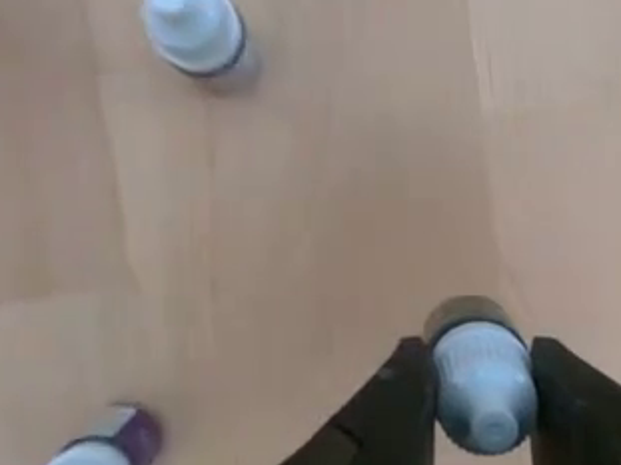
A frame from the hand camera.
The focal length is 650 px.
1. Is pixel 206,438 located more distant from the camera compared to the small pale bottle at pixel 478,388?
yep
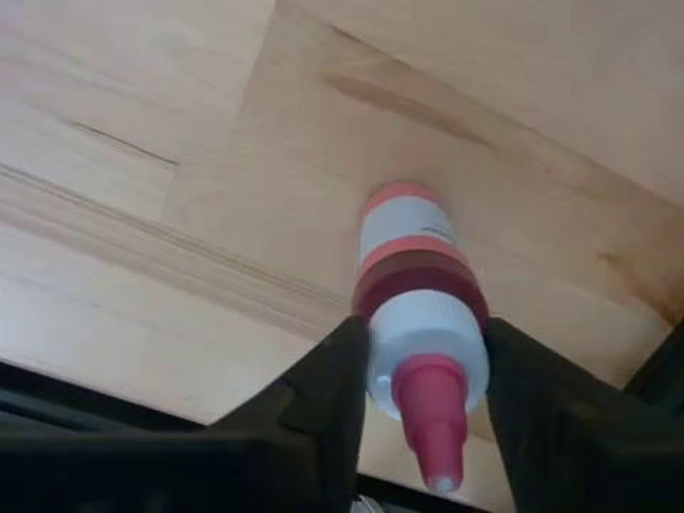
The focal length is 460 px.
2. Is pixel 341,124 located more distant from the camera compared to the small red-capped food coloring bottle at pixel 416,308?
yep
